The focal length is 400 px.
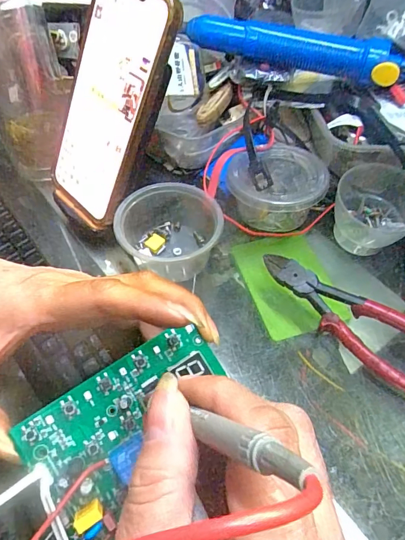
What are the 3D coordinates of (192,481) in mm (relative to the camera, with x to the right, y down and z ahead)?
(-3, 68, 131)

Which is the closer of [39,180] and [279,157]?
[279,157]

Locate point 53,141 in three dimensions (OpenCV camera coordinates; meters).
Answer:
(-0.131, -0.113, 0.354)

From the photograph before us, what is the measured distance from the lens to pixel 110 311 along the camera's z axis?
0.203 meters

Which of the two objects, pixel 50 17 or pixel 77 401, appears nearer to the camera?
pixel 77 401

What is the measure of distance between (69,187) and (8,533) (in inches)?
14.53

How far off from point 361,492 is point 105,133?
0.281 meters

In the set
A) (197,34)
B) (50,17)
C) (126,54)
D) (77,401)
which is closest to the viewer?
(77,401)

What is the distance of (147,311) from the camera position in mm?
196

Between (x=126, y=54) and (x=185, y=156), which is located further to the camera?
(x=185, y=156)

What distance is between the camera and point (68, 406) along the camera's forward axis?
8.40 inches

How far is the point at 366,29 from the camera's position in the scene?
13.02 inches

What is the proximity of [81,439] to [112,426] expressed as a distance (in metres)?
0.017

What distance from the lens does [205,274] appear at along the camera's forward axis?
1.182 feet

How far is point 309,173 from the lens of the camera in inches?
12.74

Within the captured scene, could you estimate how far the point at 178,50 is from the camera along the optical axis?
325mm

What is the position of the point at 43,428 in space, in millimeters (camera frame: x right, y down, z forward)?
(-82, 82, 210)

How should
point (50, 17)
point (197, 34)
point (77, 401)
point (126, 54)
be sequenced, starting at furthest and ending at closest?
point (50, 17), point (197, 34), point (126, 54), point (77, 401)

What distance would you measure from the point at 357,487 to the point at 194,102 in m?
0.304

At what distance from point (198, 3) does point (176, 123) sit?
0.331 ft

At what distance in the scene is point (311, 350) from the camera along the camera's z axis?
308 millimetres

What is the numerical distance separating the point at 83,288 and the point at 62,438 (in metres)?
0.080

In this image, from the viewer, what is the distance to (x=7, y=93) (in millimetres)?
425
